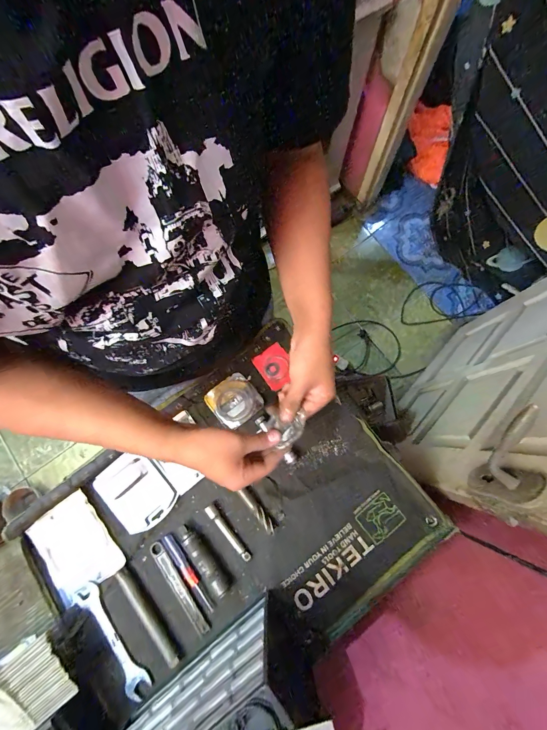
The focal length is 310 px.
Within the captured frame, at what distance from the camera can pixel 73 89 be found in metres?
0.162

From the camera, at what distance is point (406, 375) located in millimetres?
1329

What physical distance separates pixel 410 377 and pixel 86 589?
124.6cm

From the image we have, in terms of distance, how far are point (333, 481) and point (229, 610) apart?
287 mm

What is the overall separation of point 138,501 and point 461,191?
1.609m

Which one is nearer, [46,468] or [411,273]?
[46,468]

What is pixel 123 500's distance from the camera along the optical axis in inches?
22.49

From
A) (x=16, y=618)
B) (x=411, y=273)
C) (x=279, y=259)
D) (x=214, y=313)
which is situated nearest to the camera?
(x=214, y=313)

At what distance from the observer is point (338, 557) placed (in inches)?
21.87

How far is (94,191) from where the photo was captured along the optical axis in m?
0.195

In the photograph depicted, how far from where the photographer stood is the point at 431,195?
4.868 feet

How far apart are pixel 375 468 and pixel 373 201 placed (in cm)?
140.6

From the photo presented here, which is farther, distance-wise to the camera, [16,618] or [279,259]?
[16,618]

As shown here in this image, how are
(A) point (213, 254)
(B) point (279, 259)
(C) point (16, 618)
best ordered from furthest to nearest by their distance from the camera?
(C) point (16, 618) > (B) point (279, 259) > (A) point (213, 254)

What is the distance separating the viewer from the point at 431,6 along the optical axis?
2.697ft

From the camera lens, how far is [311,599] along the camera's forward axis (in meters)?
0.546

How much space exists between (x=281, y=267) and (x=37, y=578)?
68.0 centimetres

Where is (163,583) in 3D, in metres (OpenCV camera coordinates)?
(-0.196, 0.391, 0.552)

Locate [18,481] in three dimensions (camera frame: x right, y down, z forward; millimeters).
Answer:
(-1058, 483, 1282)

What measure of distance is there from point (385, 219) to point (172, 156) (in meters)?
1.587

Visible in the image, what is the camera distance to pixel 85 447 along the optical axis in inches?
52.63

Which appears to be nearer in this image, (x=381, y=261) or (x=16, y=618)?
(x=16, y=618)

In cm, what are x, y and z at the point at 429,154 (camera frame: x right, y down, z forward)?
(78.5, -105.6, 155.1)
